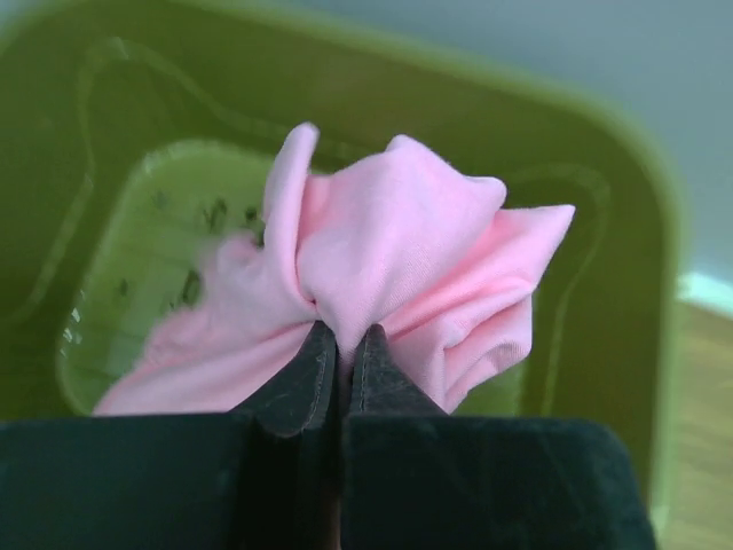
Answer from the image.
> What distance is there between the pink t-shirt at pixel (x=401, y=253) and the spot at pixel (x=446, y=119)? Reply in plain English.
Looks like 19.1 cm.
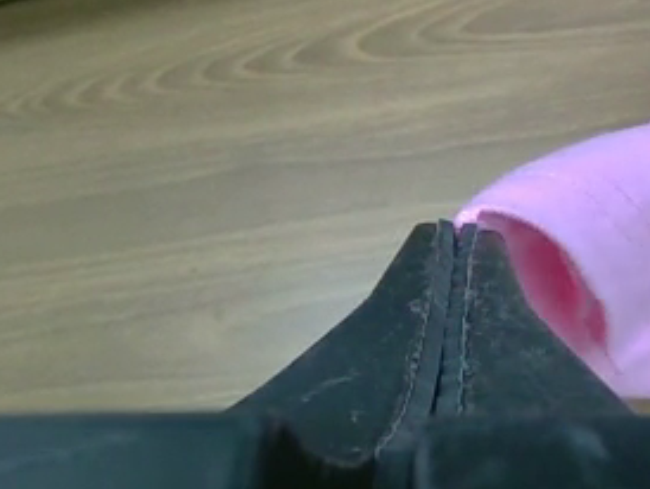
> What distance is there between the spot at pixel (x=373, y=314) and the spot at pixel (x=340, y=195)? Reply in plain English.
Looks like 37.7 cm.
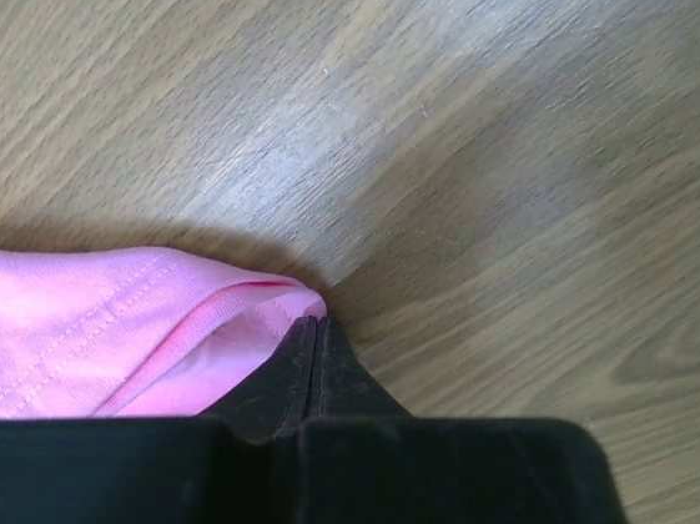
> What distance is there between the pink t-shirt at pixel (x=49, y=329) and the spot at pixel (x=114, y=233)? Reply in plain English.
Looks like 3.4 cm.
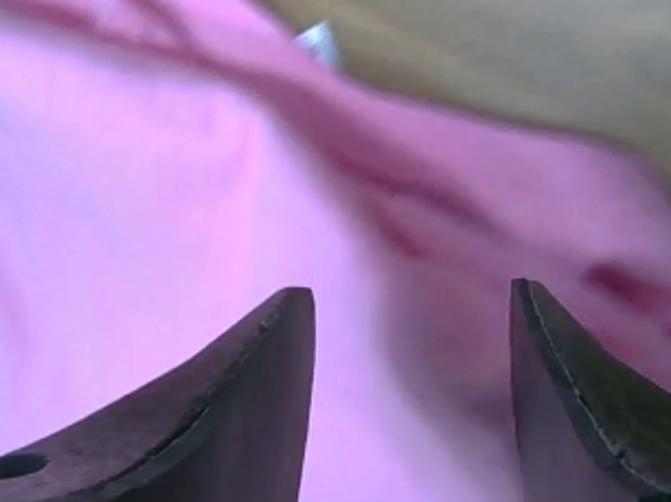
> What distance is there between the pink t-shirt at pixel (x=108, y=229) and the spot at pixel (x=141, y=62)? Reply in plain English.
Looks like 5.1 cm.
